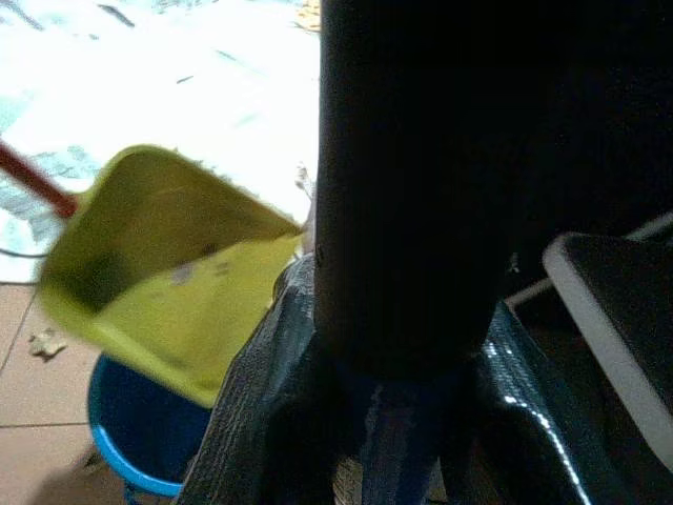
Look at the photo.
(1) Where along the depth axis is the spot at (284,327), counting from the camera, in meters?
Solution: 0.065 meters, roughly.
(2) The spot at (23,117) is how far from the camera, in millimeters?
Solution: It's about 1139 millimeters away.
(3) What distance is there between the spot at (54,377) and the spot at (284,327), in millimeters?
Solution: I'd say 876 millimeters.
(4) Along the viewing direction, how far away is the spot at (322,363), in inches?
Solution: Its depth is about 2.4 inches.
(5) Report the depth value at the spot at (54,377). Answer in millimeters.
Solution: It's roughly 755 millimeters from the lens.
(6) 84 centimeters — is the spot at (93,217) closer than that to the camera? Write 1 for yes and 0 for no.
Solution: 1
